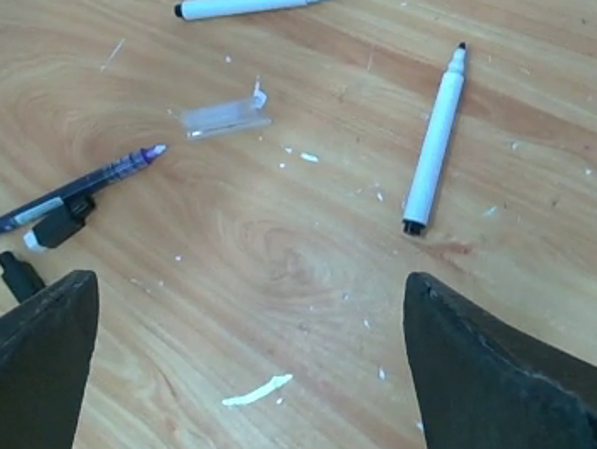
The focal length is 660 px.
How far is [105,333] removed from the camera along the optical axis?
317 mm

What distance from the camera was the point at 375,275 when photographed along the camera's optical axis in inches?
11.10

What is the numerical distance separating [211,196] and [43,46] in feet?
0.491

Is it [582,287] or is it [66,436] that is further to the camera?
[582,287]

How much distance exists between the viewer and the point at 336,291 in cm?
28.6

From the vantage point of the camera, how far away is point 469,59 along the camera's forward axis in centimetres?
28.8

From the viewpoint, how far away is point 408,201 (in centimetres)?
27.6

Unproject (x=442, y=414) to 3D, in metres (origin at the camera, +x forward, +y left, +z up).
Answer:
(0.122, -0.026, -0.034)

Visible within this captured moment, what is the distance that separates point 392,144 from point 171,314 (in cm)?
12.8

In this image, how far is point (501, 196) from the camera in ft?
0.895

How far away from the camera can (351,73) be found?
30.4cm

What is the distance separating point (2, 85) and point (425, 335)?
32.8 cm

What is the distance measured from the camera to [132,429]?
11.89 inches

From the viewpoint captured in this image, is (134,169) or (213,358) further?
(134,169)

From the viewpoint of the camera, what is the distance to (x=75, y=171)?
0.342m

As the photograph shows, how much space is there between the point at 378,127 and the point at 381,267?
63 millimetres

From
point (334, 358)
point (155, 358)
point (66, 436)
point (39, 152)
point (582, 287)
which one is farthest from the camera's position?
point (39, 152)

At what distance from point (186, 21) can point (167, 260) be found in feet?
0.412

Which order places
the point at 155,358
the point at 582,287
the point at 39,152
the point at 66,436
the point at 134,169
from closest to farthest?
the point at 66,436, the point at 582,287, the point at 155,358, the point at 134,169, the point at 39,152

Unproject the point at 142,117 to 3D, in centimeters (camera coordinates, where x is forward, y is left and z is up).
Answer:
(33.6, 8.1, 5.6)

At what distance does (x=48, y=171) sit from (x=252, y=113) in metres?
0.122

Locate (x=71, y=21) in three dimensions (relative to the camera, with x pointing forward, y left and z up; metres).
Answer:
(0.365, 0.131, 0.117)

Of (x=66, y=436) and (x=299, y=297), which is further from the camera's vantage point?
(x=299, y=297)
